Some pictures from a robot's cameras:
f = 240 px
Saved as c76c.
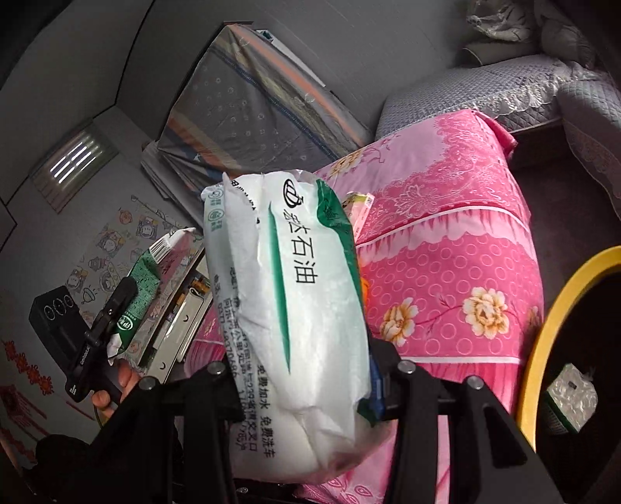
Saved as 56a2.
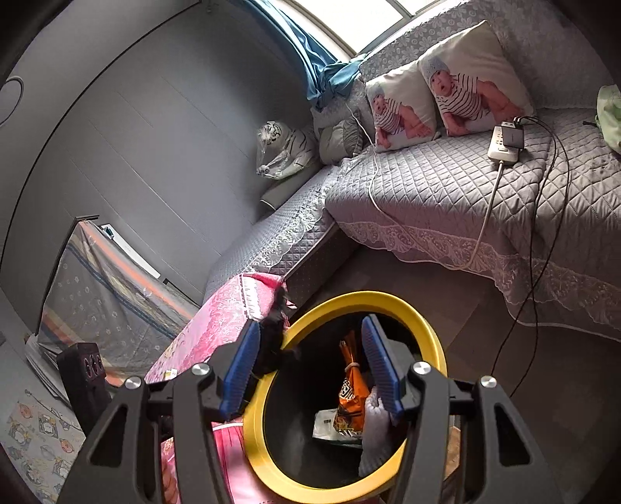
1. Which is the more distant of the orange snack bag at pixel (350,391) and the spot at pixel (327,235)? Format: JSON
{"result": "spot at pixel (327,235)"}
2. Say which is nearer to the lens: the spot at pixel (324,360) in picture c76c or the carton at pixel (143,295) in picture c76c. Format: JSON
{"result": "spot at pixel (324,360) in picture c76c"}
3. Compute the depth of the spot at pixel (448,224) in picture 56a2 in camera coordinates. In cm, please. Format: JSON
{"result_cm": 49.1}
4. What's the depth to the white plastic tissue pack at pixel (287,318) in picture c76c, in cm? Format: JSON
{"result_cm": 8.1}
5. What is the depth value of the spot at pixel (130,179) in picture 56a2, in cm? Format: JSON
{"result_cm": 160.0}
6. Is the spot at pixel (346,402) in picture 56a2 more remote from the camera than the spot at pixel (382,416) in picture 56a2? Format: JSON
{"result": true}
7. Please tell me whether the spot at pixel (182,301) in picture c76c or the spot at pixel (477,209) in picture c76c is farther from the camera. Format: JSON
{"result": "spot at pixel (182,301) in picture c76c"}
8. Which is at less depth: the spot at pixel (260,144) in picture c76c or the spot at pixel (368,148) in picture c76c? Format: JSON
{"result": "spot at pixel (368,148) in picture c76c"}
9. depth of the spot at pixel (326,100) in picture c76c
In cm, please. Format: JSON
{"result_cm": 127.1}
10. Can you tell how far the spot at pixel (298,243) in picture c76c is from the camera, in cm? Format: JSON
{"result_cm": 9.3}
